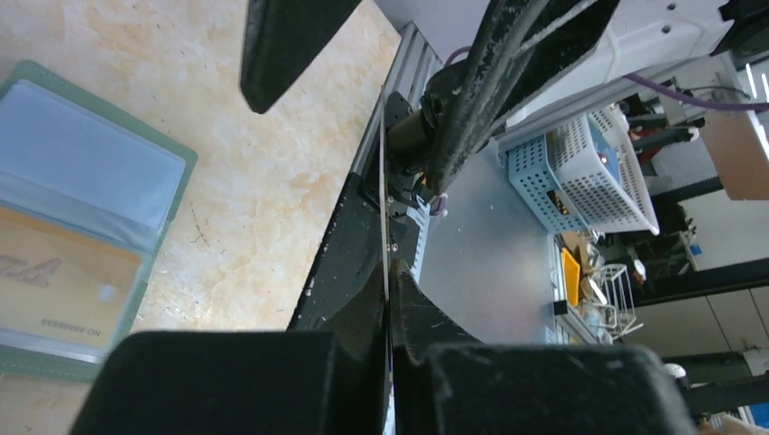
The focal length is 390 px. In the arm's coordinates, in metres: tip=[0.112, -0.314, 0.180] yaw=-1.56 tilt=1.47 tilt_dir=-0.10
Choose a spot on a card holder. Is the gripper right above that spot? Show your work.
Card holder: at (94, 171)
Where the gripper would land: (197, 342)
Error right in the image: about -0.089 m
Error up in the image: about 0.080 m
Image right, in the arm's axes = (cos(yaw), sin(yaw)) = (cos(-1.56), sin(-1.56)) = (0.011, -1.000)
Image up, in the arm's axes = (-sin(yaw), cos(yaw)) = (1.000, 0.011)
Move = error right * image right + error up * image up = -0.089 * (0.011, -1.000) + 0.080 * (1.000, 0.011) = (0.079, 0.090) m
Target = tip + move = (0.112, -0.314) + (0.079, 0.090) = (0.191, -0.224) m
Distance to move = sqrt(0.079^2 + 0.090^2) = 0.120 m
Lined up (within 0.02 m)? 0.120 >= 0.02, so no
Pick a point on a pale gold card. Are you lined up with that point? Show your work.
Pale gold card: at (68, 274)
Where the gripper would land: (197, 342)
Error right in the image: about -0.080 m
Error up in the image: about 0.019 m
Image right, in the arm's axes = (cos(yaw), sin(yaw)) = (cos(-1.56), sin(-1.56)) = (0.011, -1.000)
Image up, in the arm's axes = (-sin(yaw), cos(yaw)) = (1.000, 0.011)
Move = error right * image right + error up * image up = -0.080 * (0.011, -1.000) + 0.019 * (1.000, 0.011) = (0.018, 0.080) m
Target = tip + move = (0.112, -0.314) + (0.018, 0.080) = (0.130, -0.234) m
Distance to move = sqrt(0.018^2 + 0.080^2) = 0.082 m
Lined up (within 0.02 m)? 0.082 >= 0.02, so no
